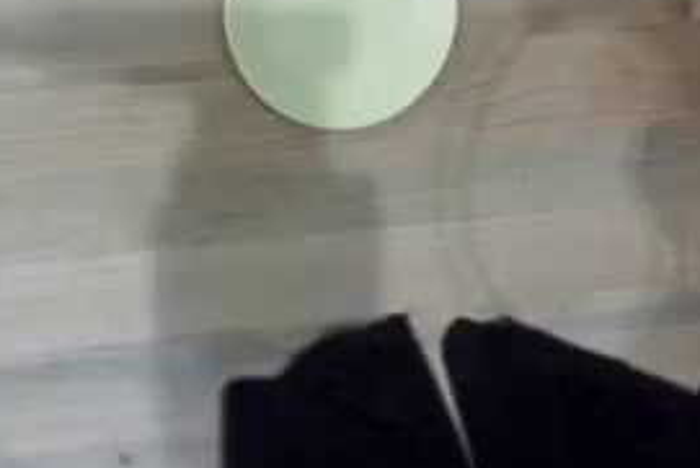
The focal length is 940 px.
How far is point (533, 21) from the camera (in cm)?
47.6
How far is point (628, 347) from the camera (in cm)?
50.7
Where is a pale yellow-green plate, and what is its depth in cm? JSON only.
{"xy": [339, 1], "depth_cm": 46.3}
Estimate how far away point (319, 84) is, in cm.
46.9
